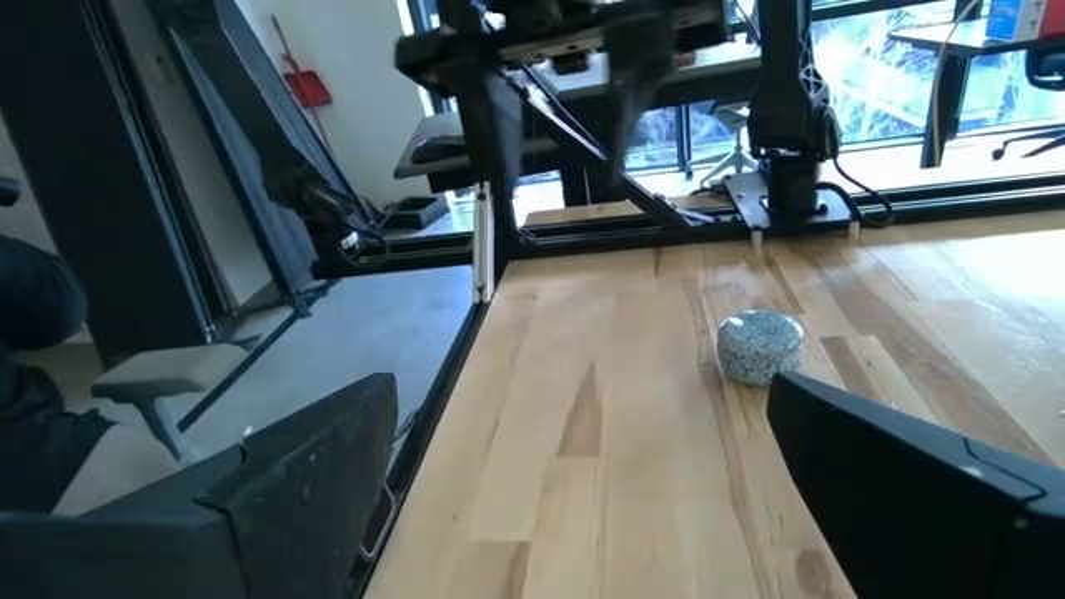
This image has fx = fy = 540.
Prompt: the pale blue patterned holder near (x=759, y=333), width
Response: ~2.3 in

Prompt: Tell me how far into the scene the pale blue patterned holder near (x=759, y=333) sits, measured from the camera.
Response: ~16.1 in

